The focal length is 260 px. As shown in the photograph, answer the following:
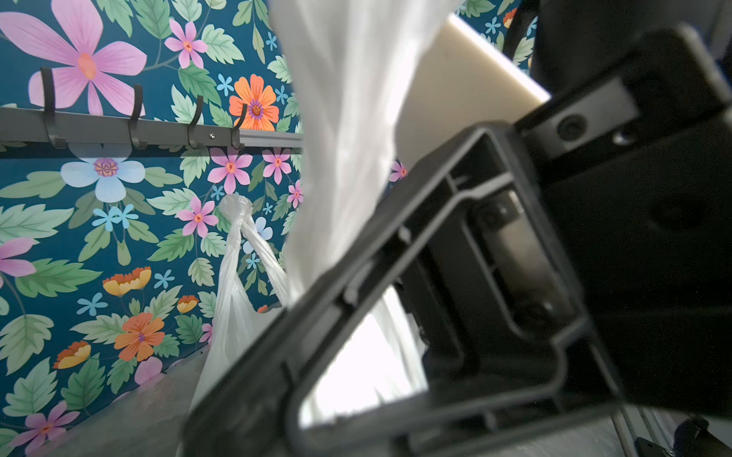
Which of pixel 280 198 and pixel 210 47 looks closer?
pixel 210 47

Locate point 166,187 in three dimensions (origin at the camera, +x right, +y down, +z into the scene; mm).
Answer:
(-303, -64, 413)

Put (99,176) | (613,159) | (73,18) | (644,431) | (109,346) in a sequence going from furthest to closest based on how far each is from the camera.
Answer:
(644,431) → (109,346) → (99,176) → (73,18) → (613,159)

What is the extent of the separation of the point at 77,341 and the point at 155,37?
1.370ft

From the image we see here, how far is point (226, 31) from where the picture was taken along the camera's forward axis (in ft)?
1.376

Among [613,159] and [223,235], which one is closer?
[613,159]

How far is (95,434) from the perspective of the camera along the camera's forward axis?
14.38 inches

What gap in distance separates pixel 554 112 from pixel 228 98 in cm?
50.8

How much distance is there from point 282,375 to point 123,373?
568mm

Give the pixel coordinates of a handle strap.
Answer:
[341,118]

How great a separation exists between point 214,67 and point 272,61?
122mm

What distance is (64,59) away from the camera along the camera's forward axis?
0.949 feet

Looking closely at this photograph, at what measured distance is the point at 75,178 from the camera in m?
0.325

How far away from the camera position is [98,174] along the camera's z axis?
13.46 inches

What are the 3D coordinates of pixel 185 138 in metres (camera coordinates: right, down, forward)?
(-0.256, -0.131, 0.389)

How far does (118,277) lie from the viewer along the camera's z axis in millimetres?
390

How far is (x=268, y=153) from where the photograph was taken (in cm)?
56.0

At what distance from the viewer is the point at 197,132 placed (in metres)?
0.402
